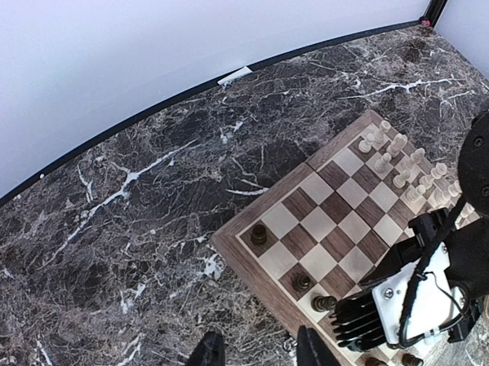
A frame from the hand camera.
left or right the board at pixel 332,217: right
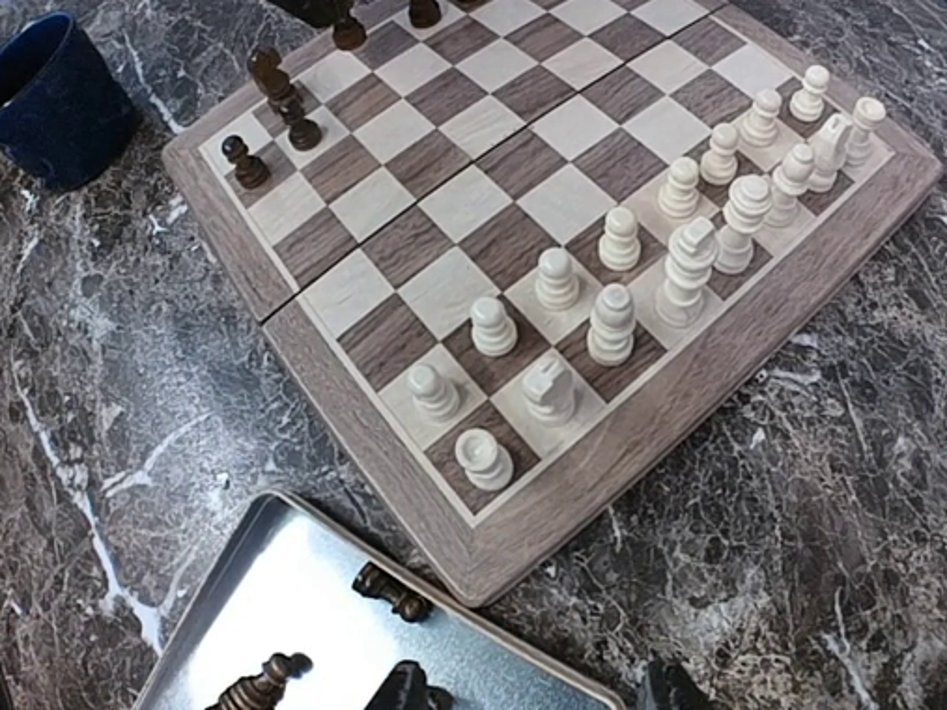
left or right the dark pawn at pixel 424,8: left
